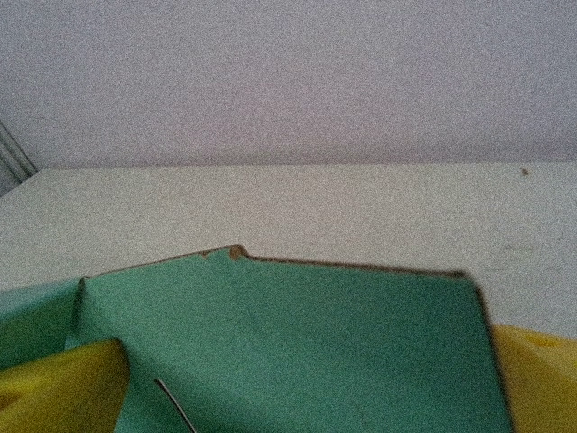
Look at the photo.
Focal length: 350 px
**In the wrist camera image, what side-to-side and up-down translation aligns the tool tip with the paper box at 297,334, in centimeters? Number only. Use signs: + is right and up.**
(0.1, 2.1)

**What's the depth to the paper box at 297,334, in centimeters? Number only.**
7.0

